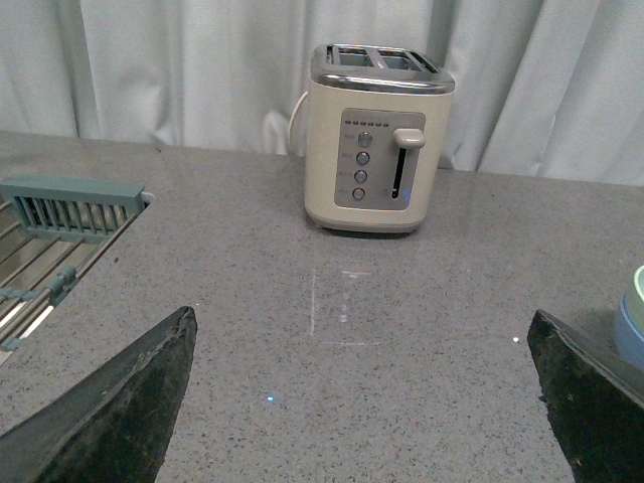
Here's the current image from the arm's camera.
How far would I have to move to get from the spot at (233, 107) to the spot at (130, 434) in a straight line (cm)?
67.3 cm

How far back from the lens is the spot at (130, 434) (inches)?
2.8 in

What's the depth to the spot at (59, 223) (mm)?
606 mm

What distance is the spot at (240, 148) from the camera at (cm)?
72.1 cm

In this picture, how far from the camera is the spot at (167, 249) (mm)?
459 mm

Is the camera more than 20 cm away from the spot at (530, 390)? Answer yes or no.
Yes

